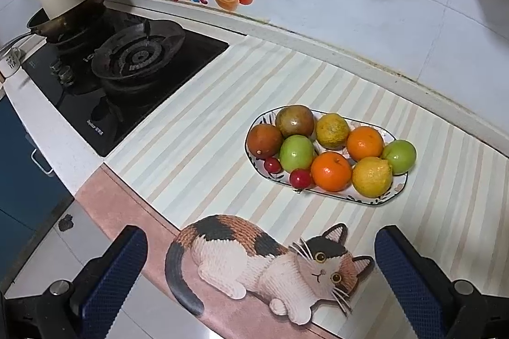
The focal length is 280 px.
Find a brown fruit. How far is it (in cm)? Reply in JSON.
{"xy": [263, 138], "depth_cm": 43.0}
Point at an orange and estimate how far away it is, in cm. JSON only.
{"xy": [330, 167], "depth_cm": 40.4}
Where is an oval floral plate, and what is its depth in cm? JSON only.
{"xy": [351, 195], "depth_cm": 41.9}
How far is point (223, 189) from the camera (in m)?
0.454
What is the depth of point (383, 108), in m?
0.541
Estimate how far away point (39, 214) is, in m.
1.081
